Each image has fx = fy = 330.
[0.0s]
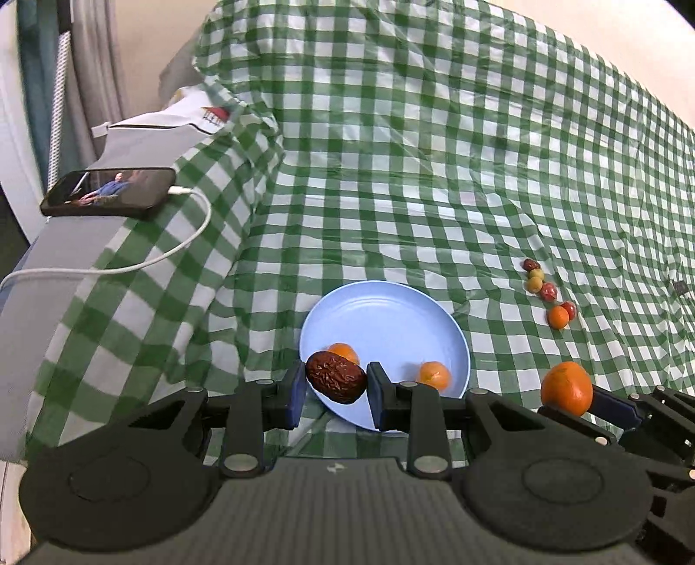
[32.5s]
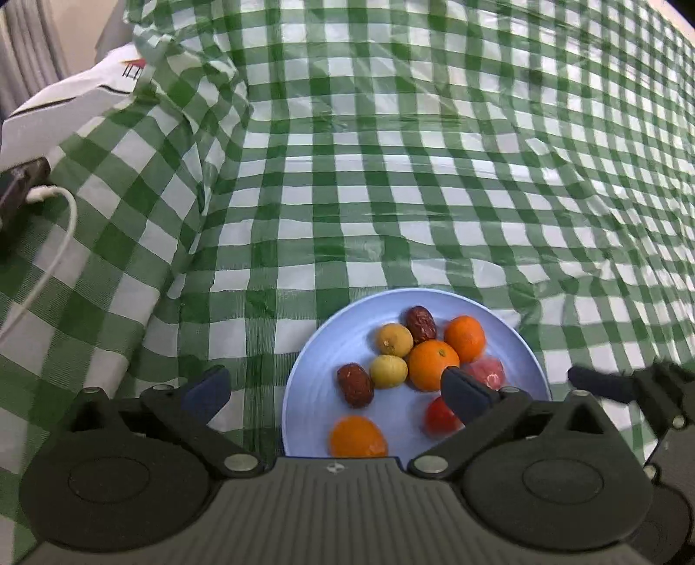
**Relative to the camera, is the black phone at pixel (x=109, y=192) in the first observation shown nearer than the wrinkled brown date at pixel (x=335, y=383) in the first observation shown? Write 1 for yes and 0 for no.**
0

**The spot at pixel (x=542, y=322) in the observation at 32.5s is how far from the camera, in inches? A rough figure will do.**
10 inches

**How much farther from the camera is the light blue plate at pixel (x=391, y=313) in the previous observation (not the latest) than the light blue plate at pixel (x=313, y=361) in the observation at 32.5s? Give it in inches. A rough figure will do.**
8 inches

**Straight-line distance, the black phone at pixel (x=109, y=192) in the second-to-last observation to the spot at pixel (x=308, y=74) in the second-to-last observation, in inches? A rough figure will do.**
17 inches

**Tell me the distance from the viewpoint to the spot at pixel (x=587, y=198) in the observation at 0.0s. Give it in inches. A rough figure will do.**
24 inches

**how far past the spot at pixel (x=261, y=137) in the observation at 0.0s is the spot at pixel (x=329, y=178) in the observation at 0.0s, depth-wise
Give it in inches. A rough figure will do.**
5 inches

